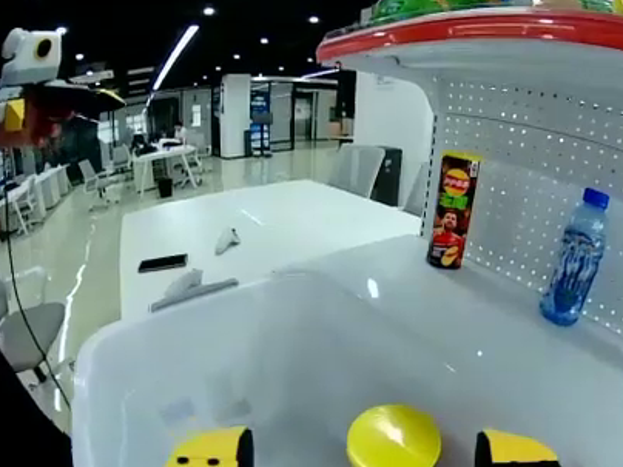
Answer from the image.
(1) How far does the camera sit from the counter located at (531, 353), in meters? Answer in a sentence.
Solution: The counter located at (531, 353) has a depth from the camera of 0.323 m.
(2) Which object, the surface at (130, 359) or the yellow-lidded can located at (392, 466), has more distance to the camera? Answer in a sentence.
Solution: Checking the surface at (130, 359) against the yellow-lidded can located at (392, 466), the farther from the camera turns out to be the surface at (130, 359).
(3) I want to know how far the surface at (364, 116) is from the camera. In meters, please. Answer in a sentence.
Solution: The camera sees the surface at (364, 116) at a depth of 3.415 m.
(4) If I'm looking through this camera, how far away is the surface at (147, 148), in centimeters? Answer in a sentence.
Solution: In camera coordinates, the surface at (147, 148) has a depth of 560.1 cm.
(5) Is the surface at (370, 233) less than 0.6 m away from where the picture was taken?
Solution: no
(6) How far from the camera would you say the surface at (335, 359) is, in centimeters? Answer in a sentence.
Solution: From the viewpoint of this photo, the surface at (335, 359) is 36.4 cm away.
